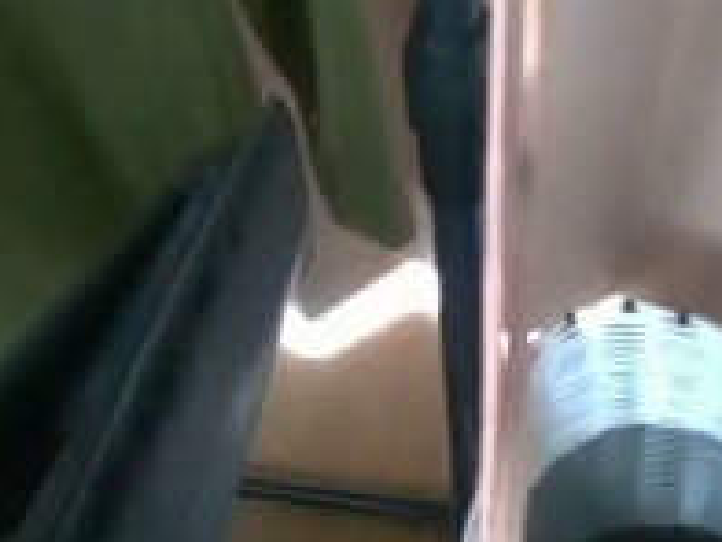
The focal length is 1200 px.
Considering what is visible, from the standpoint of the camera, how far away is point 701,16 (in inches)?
30.99

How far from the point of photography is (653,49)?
832 millimetres

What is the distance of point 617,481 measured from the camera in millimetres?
951

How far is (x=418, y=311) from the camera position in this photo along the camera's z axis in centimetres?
122.7

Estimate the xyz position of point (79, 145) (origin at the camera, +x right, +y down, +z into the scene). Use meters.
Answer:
(-0.137, -0.064, 0.666)

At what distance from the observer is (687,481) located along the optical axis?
94.8 cm

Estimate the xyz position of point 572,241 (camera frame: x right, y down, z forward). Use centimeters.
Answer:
(19.8, -2.6, 112.6)

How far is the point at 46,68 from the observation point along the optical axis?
608 millimetres

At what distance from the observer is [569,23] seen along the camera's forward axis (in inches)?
32.78

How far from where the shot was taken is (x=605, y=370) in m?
0.824

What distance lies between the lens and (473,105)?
397mm
